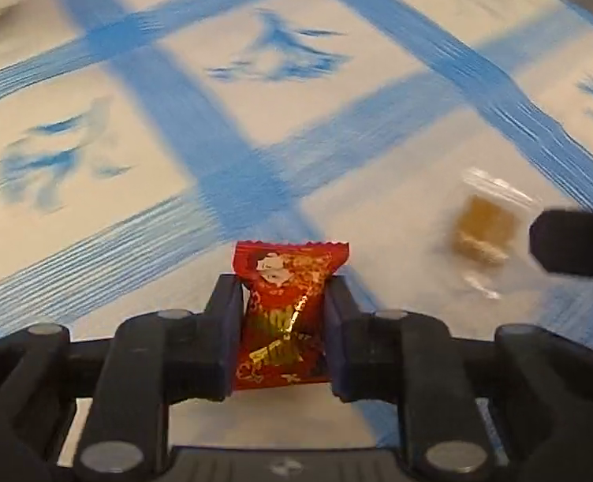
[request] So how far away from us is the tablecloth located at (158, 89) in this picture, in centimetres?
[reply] About 24.0 cm
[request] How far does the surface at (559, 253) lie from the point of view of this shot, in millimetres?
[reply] About 158 mm
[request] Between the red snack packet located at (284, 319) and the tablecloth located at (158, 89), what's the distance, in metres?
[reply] About 0.136 m
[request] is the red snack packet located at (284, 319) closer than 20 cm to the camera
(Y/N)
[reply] Y
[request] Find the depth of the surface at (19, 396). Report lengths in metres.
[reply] About 0.074 m
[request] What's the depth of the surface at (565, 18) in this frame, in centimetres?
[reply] About 28.7 cm
